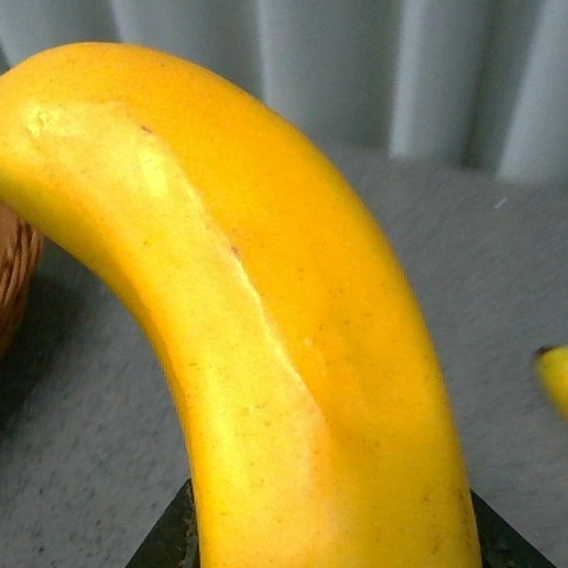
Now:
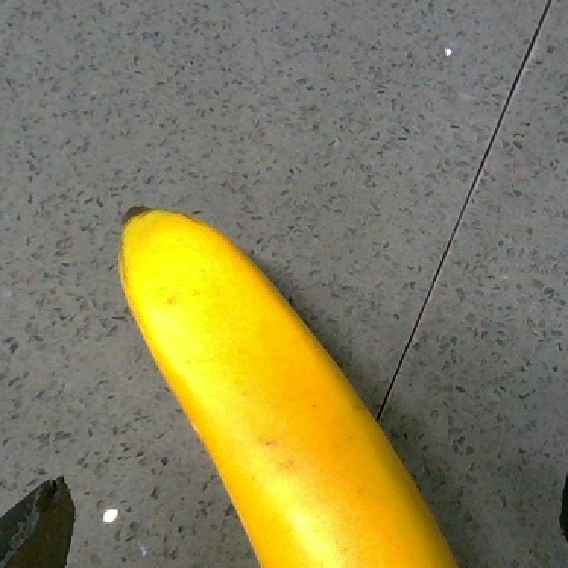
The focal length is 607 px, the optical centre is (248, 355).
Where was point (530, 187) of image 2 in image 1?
out of view
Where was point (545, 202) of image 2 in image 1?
out of view
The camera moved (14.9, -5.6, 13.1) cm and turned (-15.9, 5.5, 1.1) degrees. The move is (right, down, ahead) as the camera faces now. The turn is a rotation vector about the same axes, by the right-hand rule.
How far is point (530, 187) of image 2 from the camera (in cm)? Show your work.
Match in image 1: out of view, so can't triangulate
Depth by eye ~ 18.4 cm
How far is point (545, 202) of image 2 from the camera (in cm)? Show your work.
Match in image 1: out of view, so can't triangulate
Depth by eye ~ 18.2 cm
